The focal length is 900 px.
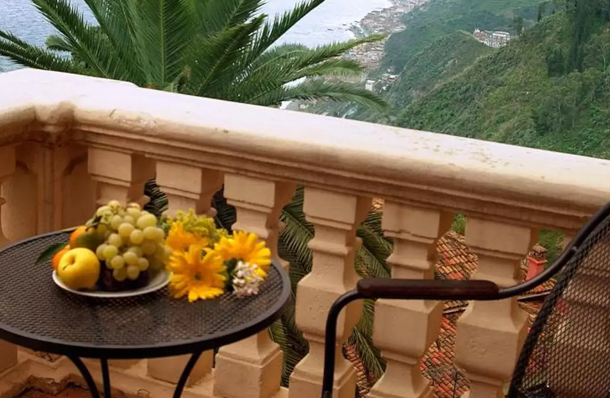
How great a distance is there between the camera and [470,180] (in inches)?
78.0

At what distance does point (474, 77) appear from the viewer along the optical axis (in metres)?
16.4

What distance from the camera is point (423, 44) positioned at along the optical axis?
15.4 metres

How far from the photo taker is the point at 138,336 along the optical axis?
163 centimetres

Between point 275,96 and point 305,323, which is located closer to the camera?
point 305,323

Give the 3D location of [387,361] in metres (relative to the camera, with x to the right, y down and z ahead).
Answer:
(0.21, 0.41, 2.33)

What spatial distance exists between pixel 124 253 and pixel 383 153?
2.13 ft

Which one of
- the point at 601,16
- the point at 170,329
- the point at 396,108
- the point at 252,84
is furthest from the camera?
the point at 601,16

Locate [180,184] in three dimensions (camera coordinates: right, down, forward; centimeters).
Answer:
(-33, -4, 235)

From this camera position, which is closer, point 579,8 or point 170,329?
point 170,329

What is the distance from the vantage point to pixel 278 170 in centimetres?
220

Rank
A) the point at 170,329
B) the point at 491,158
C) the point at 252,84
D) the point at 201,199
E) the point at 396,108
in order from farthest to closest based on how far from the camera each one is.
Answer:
the point at 396,108
the point at 252,84
the point at 201,199
the point at 491,158
the point at 170,329

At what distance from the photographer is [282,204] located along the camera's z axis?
2.33 meters

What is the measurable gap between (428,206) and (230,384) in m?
0.81

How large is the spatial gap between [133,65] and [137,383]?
6.49m

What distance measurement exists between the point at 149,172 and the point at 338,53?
23.2ft

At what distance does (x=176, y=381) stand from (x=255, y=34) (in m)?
6.87

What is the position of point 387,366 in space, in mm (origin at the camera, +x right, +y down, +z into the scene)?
(210, 425, 2331)

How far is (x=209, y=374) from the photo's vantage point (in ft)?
8.55

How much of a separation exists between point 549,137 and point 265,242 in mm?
14423

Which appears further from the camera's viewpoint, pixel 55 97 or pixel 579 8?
pixel 579 8

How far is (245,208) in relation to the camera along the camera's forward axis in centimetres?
229

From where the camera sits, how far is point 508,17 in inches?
661
